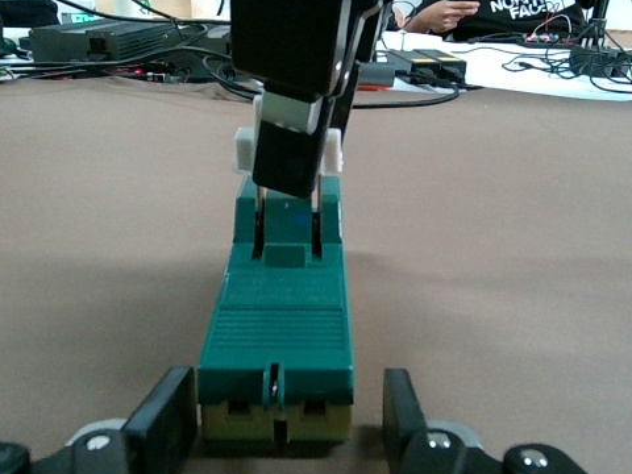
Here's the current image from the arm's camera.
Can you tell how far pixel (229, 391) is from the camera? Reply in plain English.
The camera sees pixel (229, 391) at a depth of 5.6 in.

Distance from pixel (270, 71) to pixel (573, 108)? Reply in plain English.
The real-world distance between pixel (573, 108) and pixel (270, 71) is approximately 20.8 in.

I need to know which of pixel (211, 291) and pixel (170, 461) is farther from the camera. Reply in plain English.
Of pixel (211, 291) and pixel (170, 461), the one farther from the camera is pixel (211, 291).

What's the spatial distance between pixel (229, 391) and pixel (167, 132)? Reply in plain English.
The distance from pixel (229, 391) to pixel (167, 132) is 13.6 in.

